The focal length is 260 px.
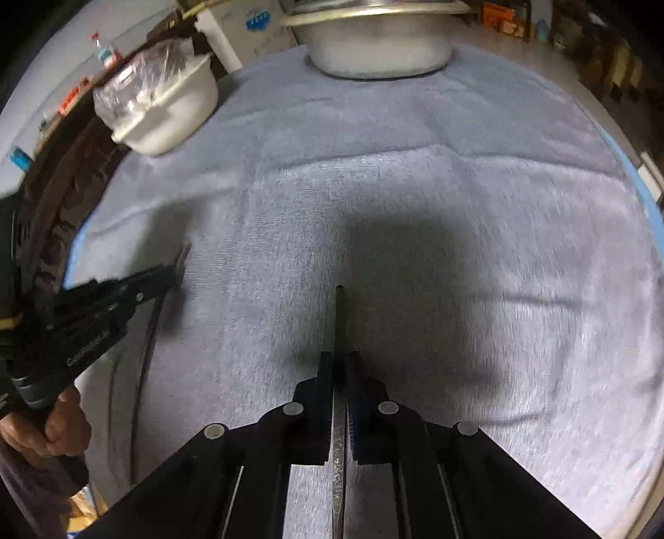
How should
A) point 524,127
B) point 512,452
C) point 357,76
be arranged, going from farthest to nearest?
point 357,76 → point 524,127 → point 512,452

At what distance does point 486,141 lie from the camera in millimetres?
146

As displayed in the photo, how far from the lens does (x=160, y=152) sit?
25.5cm

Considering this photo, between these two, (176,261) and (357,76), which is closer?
(176,261)

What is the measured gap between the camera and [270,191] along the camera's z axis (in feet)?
0.57

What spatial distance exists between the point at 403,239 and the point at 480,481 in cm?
12.4

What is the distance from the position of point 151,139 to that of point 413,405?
0.40m

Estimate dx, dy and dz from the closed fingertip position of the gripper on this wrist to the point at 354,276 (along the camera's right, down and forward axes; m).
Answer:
(0.009, -0.045, 0.010)

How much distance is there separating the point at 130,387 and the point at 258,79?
0.42 meters

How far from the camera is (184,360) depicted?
15.2cm

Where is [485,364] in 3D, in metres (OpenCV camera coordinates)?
(0.074, 0.036, 0.109)

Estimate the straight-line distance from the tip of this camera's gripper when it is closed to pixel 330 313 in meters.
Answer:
0.03

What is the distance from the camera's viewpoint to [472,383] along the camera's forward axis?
0.11 m

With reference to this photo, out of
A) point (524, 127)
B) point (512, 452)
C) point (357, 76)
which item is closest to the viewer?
point (512, 452)

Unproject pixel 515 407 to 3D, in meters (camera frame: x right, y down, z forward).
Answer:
(0.091, 0.059, 0.097)

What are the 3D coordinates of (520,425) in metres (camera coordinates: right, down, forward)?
(0.095, 0.069, 0.093)

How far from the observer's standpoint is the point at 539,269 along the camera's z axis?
0.370 feet

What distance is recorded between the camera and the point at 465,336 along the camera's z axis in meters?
0.12

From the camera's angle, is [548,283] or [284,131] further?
[284,131]

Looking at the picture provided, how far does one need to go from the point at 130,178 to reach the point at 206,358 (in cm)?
35.9

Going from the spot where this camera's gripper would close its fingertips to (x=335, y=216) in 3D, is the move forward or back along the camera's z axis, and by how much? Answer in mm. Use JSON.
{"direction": "forward", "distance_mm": 25}

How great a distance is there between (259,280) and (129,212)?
0.26 metres

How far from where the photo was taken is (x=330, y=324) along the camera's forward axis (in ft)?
0.44

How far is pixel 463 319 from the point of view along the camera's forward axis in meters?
0.12

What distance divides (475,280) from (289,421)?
0.368ft

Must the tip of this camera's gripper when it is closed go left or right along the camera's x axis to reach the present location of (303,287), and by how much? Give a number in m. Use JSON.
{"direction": "left", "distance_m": 0.020}

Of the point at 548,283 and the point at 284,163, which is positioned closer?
the point at 548,283
